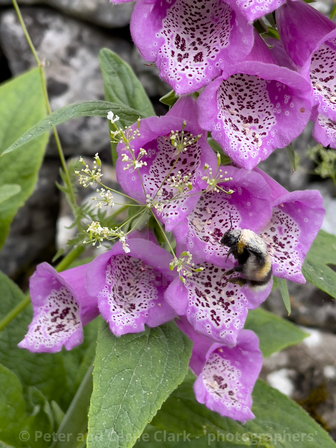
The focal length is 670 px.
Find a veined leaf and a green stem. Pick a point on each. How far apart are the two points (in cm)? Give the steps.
Veined leaf: pixel (122, 89), depth ~ 22.5 cm
Green stem: pixel (164, 236), depth ~ 17.5 cm
Offset in the image plane ~ 5.0 cm
Depth offset = 22.5 - 17.5 = 5.0 cm
Total distance = sqrt(offset in the image plane**2 + depth offset**2) = sqrt(5.0**2 + 5.0**2) = 7.1 cm
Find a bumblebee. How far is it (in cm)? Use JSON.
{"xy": [248, 257], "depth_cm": 18.0}
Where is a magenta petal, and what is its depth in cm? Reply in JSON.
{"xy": [255, 109], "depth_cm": 17.2}
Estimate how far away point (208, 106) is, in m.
0.16
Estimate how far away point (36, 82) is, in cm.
27.6
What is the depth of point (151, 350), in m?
0.18
